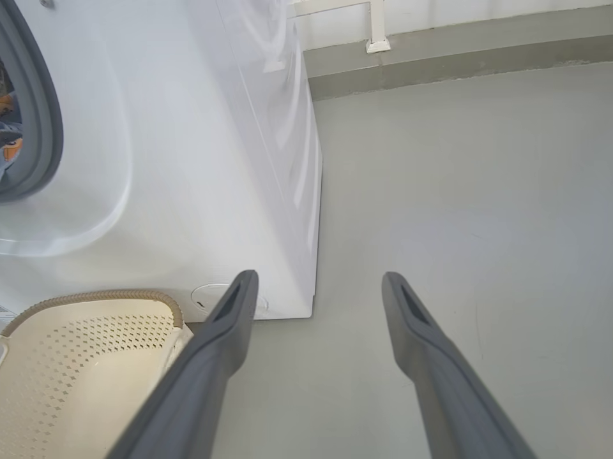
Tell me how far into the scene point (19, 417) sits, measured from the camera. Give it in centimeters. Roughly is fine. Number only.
42

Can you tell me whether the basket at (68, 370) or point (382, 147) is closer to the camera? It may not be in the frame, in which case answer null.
basket at (68, 370)

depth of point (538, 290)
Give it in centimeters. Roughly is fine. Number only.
42

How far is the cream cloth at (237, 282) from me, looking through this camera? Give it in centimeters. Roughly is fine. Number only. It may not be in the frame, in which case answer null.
null

